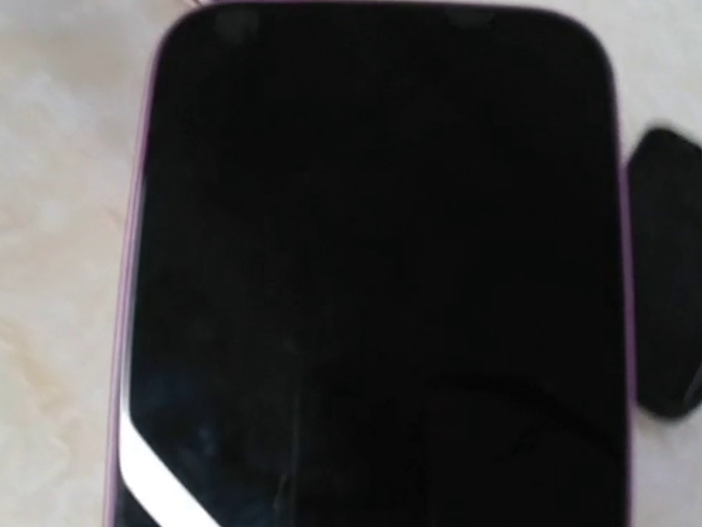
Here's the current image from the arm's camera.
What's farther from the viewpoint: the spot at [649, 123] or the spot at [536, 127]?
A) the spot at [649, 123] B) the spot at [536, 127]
A
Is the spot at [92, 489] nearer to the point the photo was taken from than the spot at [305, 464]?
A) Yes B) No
B
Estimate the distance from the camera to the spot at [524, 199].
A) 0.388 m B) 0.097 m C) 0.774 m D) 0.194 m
B
